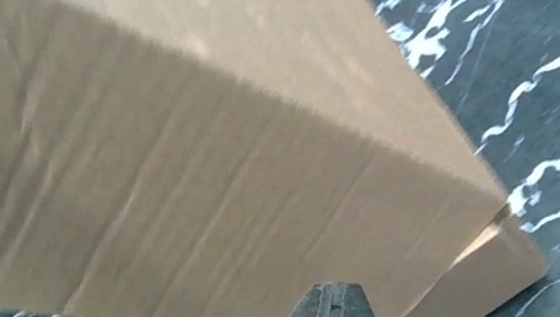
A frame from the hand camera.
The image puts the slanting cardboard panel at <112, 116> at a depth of 5 inches.
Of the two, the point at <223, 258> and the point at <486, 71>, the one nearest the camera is the point at <223, 258>.
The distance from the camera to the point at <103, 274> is 5 inches.
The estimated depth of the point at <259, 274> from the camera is 6 inches.
